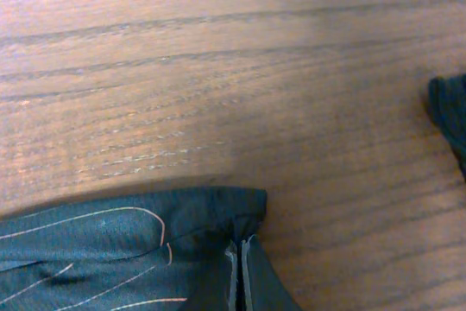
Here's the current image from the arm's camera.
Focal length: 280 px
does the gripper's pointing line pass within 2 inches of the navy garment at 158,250 yes
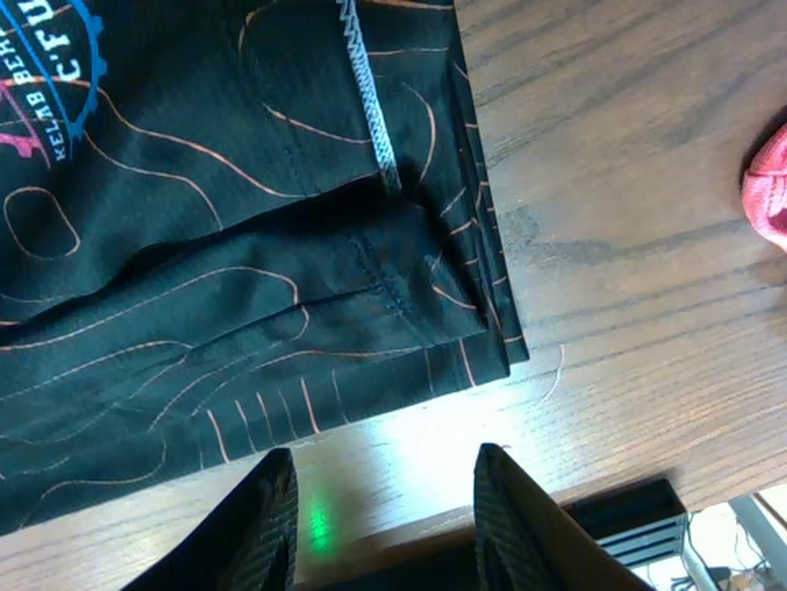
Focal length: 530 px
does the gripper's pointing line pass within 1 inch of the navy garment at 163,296 no
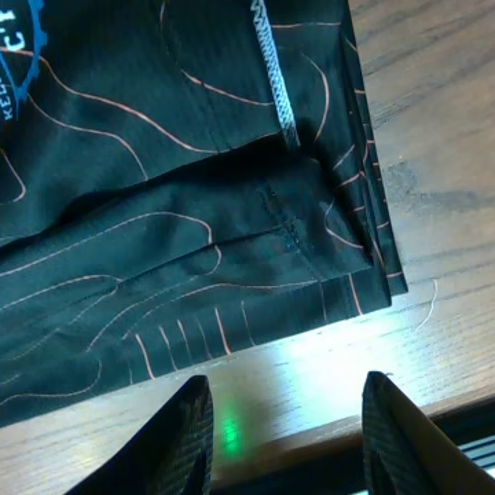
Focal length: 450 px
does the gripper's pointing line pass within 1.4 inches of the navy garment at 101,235 no
